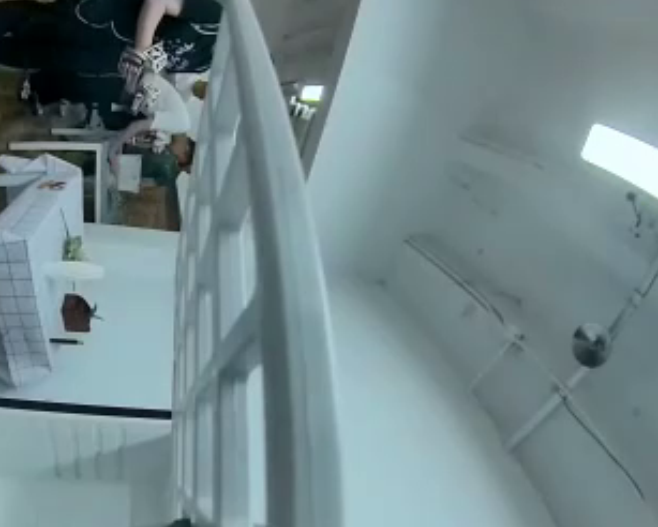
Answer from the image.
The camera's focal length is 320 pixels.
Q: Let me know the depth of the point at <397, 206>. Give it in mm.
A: 2669
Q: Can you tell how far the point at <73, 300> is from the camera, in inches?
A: 45
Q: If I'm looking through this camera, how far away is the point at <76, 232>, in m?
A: 1.27
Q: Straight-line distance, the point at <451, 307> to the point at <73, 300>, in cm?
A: 227
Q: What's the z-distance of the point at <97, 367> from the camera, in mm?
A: 1087
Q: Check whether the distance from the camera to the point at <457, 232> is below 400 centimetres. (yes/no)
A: yes
